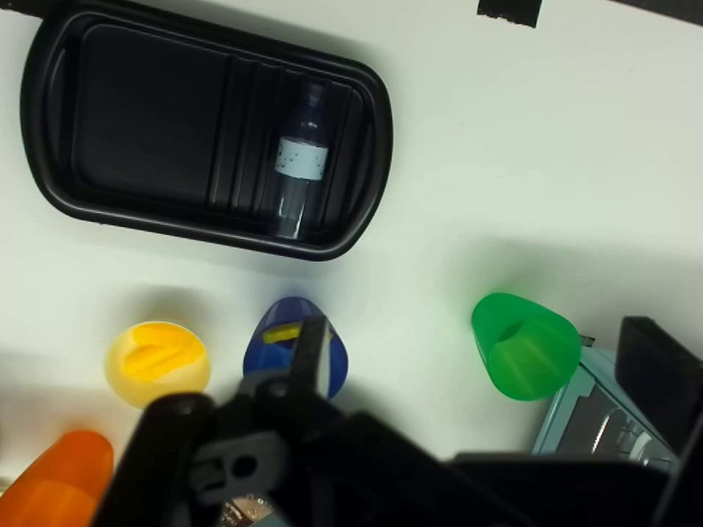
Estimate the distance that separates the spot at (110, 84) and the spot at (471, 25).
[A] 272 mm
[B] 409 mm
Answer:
A
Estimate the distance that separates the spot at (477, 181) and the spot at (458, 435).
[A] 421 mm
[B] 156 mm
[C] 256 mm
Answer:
C
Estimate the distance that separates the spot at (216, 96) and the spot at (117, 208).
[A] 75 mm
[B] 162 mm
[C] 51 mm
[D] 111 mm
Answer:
D
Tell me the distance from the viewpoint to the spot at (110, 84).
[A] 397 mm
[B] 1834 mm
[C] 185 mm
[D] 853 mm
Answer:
A
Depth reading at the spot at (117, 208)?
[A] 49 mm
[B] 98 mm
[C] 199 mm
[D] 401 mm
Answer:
D
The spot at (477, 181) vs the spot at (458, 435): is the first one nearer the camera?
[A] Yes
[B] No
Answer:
A
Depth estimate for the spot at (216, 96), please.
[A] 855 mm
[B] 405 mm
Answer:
B
